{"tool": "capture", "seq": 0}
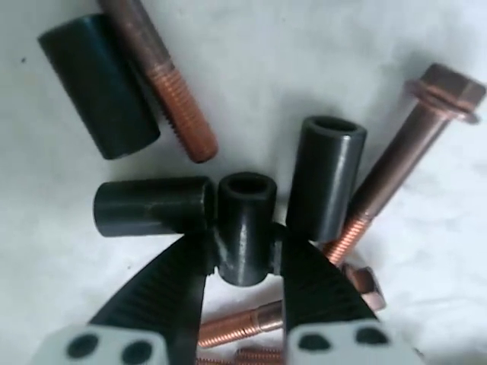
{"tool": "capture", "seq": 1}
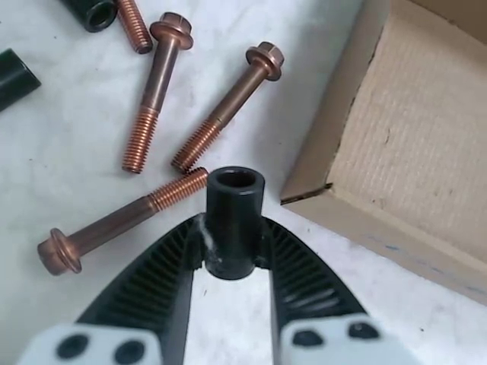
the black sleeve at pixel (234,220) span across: 2.2 centimeters
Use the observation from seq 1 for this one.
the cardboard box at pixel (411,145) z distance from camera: 21.2 centimeters
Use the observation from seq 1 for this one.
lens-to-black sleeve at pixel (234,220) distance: 11.9 centimeters
